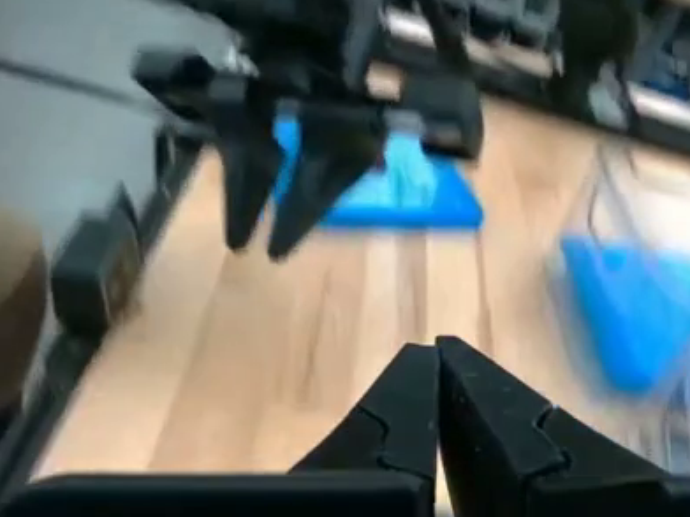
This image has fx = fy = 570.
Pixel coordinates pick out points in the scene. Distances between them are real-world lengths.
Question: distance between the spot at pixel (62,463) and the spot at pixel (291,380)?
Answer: approx. 11.8 centimetres

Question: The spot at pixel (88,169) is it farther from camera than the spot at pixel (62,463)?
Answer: yes

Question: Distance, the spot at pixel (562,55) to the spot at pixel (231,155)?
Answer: approx. 51.2 centimetres

